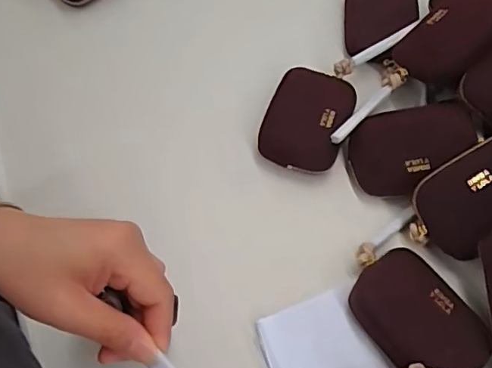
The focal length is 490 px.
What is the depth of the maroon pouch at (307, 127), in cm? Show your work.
Opposite edges: (322, 72), (287, 168)
Physical size ≈ 10.7 cm
Apparent size = sqrt((322 - 287)^2 + (168 - 72)^2) = 102 px
Depth = focal length * physical size / apparent size = 490 * 10.7 / 102 = 51.4 cm
